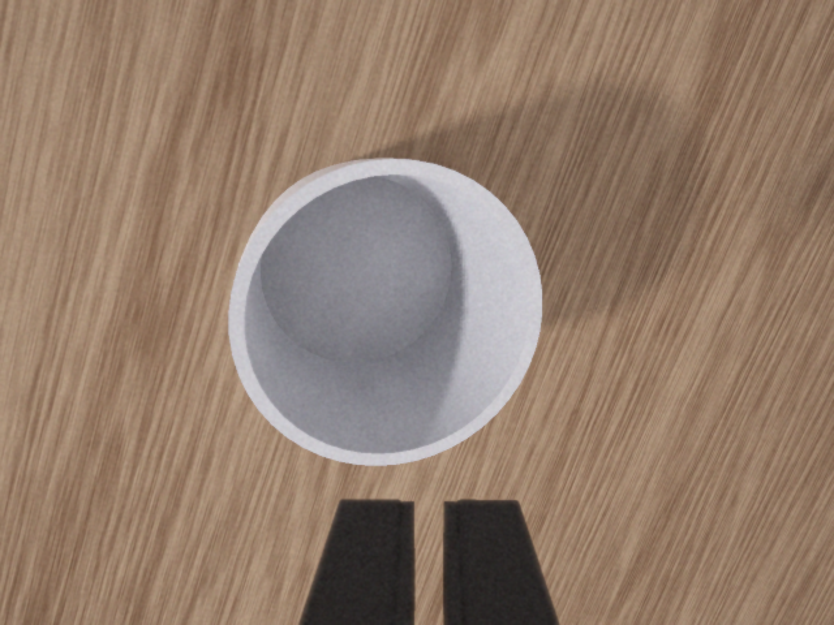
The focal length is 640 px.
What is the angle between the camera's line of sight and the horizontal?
69°.
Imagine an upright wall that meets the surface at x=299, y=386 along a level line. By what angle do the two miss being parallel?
4°.
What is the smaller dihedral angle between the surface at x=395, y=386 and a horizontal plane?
85°.
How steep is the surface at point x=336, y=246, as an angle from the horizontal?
0°.
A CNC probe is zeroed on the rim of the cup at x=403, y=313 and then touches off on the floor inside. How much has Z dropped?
1.7 in.
